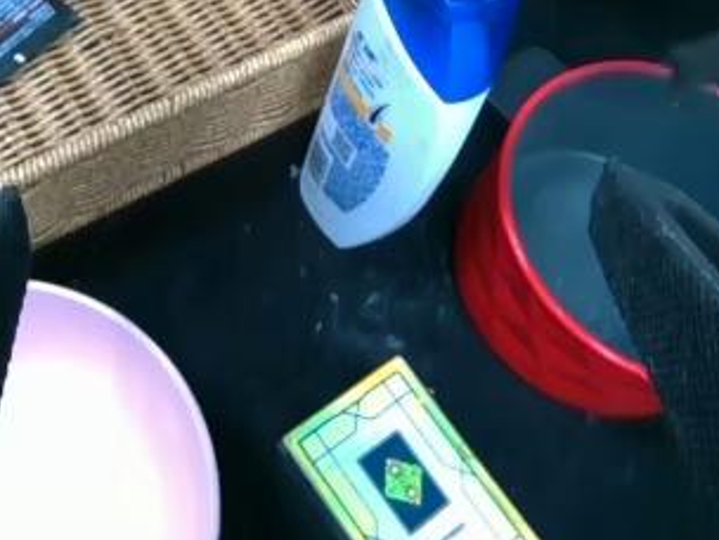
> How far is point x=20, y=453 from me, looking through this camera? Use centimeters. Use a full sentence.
Measured from the camera, point x=20, y=453 is 28.5 cm away.
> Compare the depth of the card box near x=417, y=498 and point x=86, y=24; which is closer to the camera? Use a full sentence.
Between point x=86, y=24 and the card box near x=417, y=498, the nearer to the camera turns out to be the card box near x=417, y=498.
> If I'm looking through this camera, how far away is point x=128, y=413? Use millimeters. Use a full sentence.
From the lens, point x=128, y=413 is about 279 mm away.
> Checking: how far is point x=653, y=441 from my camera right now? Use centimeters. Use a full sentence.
Seen from the camera, point x=653, y=441 lies at a depth of 36.0 cm.
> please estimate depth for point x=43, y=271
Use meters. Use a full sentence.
Relative to the camera, point x=43, y=271 sits at a depth of 0.323 m.
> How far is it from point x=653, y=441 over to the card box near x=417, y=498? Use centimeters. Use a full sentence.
The card box near x=417, y=498 lies at a distance from point x=653, y=441 of about 11.8 cm.
